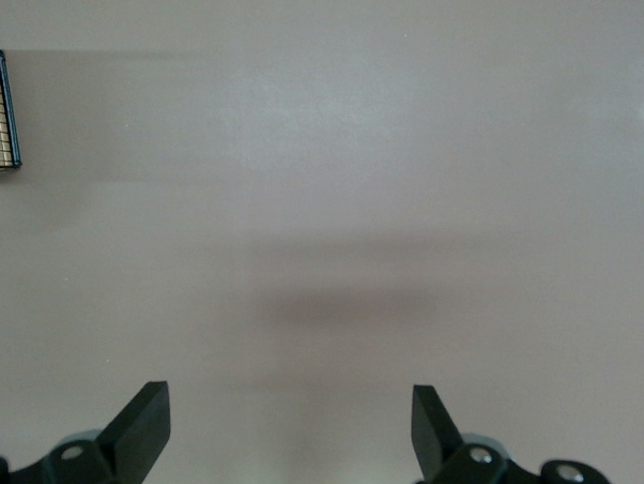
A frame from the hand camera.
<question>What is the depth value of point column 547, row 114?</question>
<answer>0.56 metres.</answer>
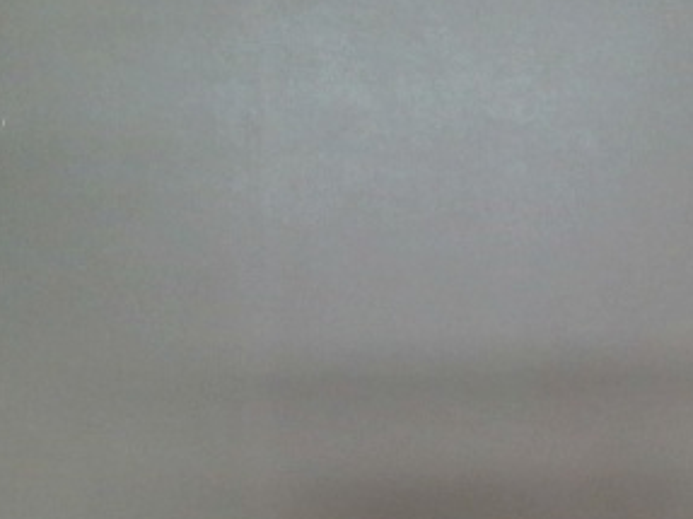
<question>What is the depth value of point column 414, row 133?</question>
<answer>0.58 metres.</answer>
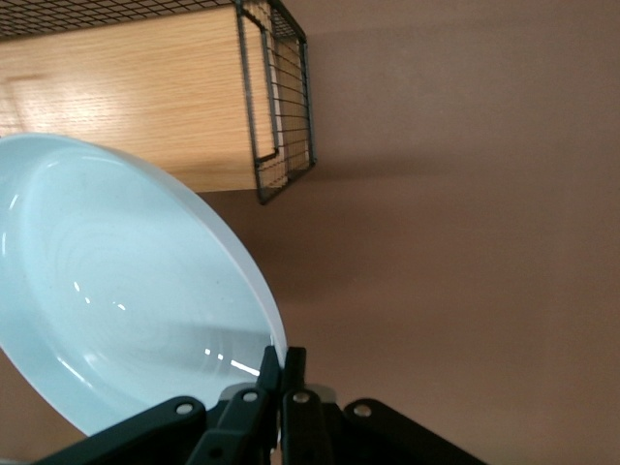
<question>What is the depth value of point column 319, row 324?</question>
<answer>0.56 metres.</answer>
